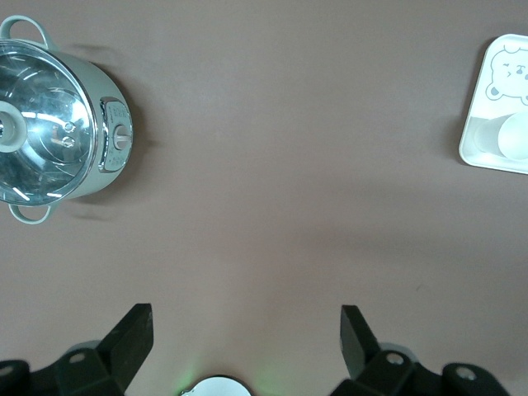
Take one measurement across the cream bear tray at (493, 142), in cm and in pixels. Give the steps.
Physical span ≈ 21.4 cm
Opposite edges: (493, 41), (493, 167)
Span in pixels = 167 - 41 = 126 px
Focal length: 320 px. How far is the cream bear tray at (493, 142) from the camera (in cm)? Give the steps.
Depth = focal length * physical span / span in pixels = 320 * 21.4 / 126 = 54.3 cm
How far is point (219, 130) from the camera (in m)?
0.591
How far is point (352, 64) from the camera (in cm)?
55.8
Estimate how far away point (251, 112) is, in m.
0.582
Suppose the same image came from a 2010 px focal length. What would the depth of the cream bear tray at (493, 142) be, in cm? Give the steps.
Depth = focal length * physical span / span in pixels = 2010 * 21.4 / 126 = 341.4 cm
